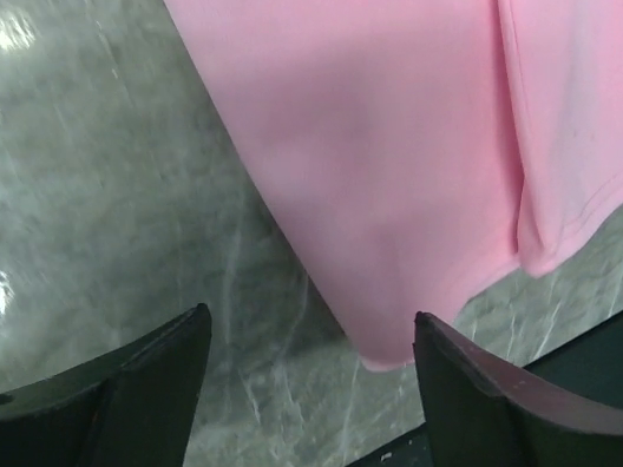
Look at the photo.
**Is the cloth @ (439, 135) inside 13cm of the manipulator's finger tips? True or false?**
true

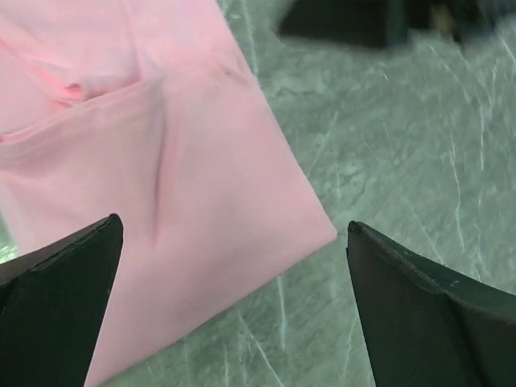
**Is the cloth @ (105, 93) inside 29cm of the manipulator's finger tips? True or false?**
true

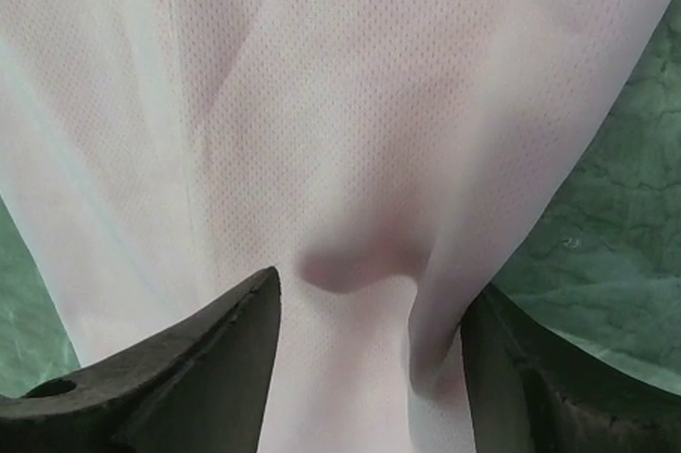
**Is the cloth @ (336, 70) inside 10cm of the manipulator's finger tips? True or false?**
true

